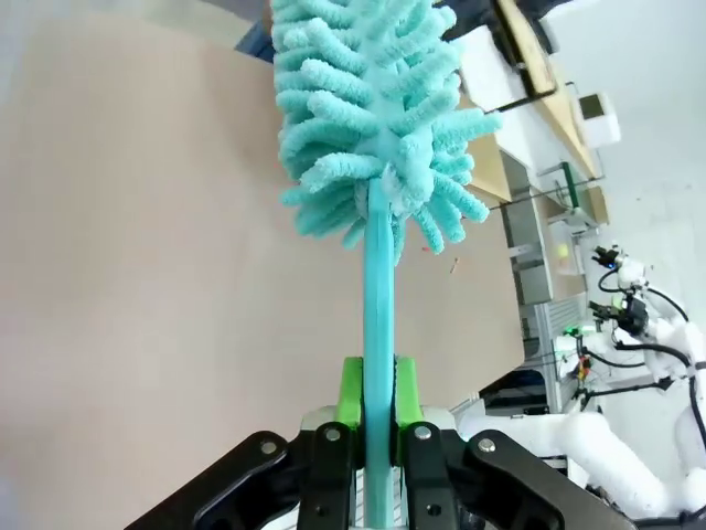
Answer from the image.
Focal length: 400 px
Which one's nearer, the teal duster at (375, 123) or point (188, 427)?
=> The teal duster at (375, 123).
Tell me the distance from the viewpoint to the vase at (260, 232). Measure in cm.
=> No vase in view.
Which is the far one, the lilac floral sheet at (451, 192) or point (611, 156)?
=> No lilac floral sheet in this image.
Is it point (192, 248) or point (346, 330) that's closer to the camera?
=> Point (192, 248).
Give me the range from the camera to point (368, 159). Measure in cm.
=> 12.2 cm.
